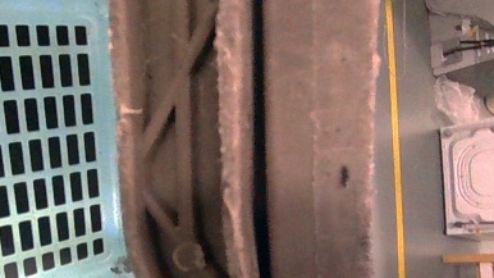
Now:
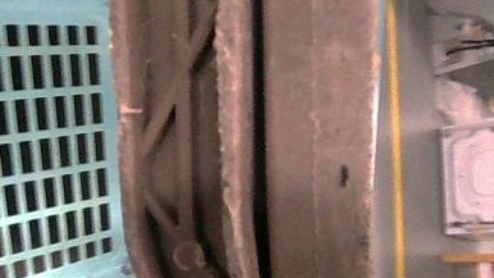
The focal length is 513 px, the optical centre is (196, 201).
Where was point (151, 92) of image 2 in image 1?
moved
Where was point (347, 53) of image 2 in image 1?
moved
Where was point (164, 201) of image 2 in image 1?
moved
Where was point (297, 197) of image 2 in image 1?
moved
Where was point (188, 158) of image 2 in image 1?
moved
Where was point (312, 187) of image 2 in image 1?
moved
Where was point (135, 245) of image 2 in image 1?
moved
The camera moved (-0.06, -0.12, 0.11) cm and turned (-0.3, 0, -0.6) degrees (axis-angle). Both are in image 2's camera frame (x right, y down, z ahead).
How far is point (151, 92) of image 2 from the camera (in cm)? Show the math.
In image 1: it moved, so can't triangulate
Depth by eye ≈ 8.0 cm
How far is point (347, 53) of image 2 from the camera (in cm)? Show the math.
In image 1: it moved, so can't triangulate
Depth by eye ≈ 7.4 cm
